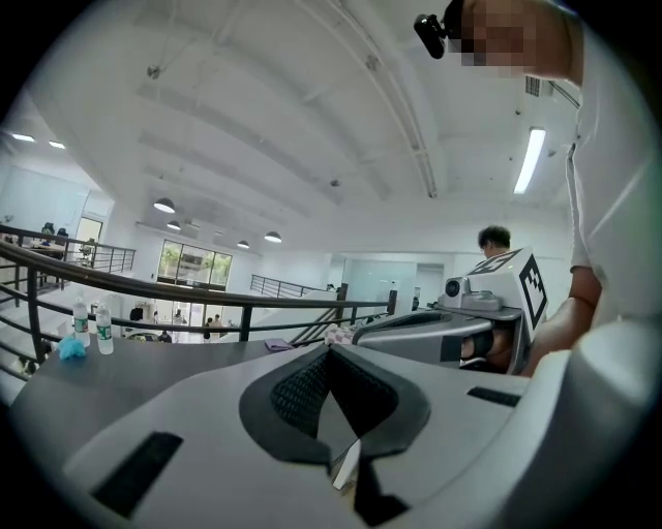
Input: How far away from the viewer does pixel x=454, y=207 sit?
Output: The depth is 2.71 m.
Input: How far back from the lens is pixel x=214, y=216?
Output: The depth is 5.62 m.
Input: the depth at pixel x=316, y=224?
Output: Around 5.32 m.
Input: depth from camera for pixel x=240, y=271
Output: Approximately 7.01 m.
Input: In this picture, how far from the camera is pixel x=450, y=212?
Output: 2.76 m or so.
Input: What is the depth value of pixel x=430, y=156?
Output: Estimated at 2.03 m.
Input: Distance between pixel x=240, y=271 and pixel x=430, y=156 please
Output: Just about 8.12 m.
Input: At what distance from the camera does pixel x=262, y=229 appear?
Output: Depth: 6.65 m.
